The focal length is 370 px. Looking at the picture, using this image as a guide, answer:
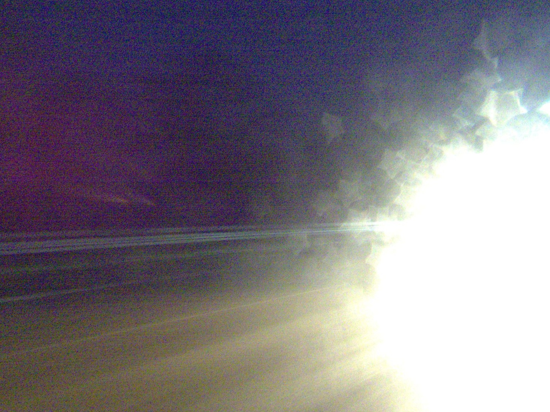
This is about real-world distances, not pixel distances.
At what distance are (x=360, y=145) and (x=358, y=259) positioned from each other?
21968mm

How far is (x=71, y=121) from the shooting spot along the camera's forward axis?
14897mm

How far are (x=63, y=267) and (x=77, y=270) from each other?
540 mm

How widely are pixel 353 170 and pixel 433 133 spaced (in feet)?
25.9

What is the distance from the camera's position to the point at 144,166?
24229 mm

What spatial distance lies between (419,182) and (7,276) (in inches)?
1240

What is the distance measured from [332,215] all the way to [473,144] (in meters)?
22.5

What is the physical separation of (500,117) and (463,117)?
11.7 ft

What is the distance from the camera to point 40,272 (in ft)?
29.7

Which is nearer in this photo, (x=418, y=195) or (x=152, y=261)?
(x=152, y=261)

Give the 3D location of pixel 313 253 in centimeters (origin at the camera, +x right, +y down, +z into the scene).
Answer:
(134, 159, 1318)

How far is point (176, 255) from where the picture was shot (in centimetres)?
1168

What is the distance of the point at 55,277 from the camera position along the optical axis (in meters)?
9.10

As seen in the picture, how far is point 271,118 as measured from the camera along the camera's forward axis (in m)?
1.23

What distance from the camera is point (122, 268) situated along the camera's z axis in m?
10.6

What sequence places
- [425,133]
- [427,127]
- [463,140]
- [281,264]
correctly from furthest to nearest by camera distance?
[463,140], [425,133], [427,127], [281,264]

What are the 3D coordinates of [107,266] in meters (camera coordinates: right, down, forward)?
(-4.74, 1.66, 10.38)

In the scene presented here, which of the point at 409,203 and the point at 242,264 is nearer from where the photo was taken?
the point at 242,264

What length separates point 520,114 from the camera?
133 feet

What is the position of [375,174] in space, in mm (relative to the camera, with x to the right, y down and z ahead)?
(10027, -3039, 38008)

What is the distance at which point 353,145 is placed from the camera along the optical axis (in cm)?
3258

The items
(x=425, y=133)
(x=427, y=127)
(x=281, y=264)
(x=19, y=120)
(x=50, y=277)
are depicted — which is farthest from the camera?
(x=425, y=133)

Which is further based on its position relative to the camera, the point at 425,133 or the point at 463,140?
the point at 463,140
